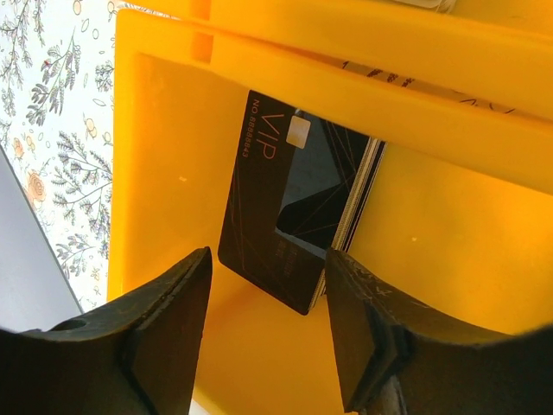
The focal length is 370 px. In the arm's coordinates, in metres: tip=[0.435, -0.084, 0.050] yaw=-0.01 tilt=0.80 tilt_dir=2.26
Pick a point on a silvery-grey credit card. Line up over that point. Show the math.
Silvery-grey credit card: at (305, 168)
Spot straight below the gripper: (287, 248)
Error right in the image ≈ 0.010 m
Error up in the image ≈ 0.036 m
Image right, in the arm's axes = (cos(yaw), sin(yaw)) = (cos(-0.01), sin(-0.01)) = (1.000, -0.010)
Image up, in the arm's axes = (-sin(yaw), cos(yaw)) = (0.010, 1.000)
Move = error right × image right + error up × image up = 0.010 × (1.000, -0.010) + 0.036 × (0.010, 1.000) = (0.010, 0.036) m
Target = tip + move = (0.435, -0.084) + (0.010, 0.036) = (0.445, -0.048) m
Distance to move = √(0.010² + 0.036²) = 0.037 m
Lined up before the move (within 0.02 m)? 0.037 ≥ 0.02, so no
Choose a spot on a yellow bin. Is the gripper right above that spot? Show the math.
Yellow bin: at (498, 233)
Spot straight below the gripper: (287, 248)
Error right in the image ≈ 0.076 m
Error up in the image ≈ 0.017 m
Image right, in the arm's axes = (cos(yaw), sin(yaw)) = (cos(-0.01), sin(-0.01)) = (1.000, -0.010)
Image up, in the arm's axes = (-sin(yaw), cos(yaw)) = (0.010, 1.000)
Move = error right × image right + error up × image up = 0.076 × (1.000, -0.010) + 0.017 × (0.010, 1.000) = (0.076, 0.016) m
Target = tip + move = (0.435, -0.084) + (0.076, 0.016) = (0.511, -0.068) m
Distance to move = √(0.076² + 0.016²) = 0.078 m
Lined up (within 0.02 m)? 0.078 ≥ 0.02, so no
